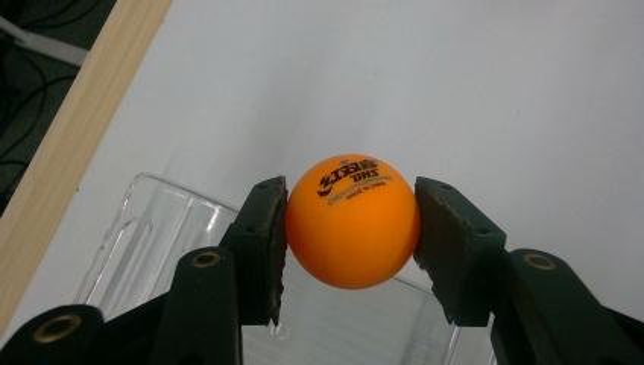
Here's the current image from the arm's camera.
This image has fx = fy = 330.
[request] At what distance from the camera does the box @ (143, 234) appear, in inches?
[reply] 12.6 in
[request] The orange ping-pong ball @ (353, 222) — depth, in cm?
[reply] 7.6 cm
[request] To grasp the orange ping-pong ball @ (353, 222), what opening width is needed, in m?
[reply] 0.034 m
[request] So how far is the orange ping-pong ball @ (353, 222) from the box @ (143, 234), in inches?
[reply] 12.1 in
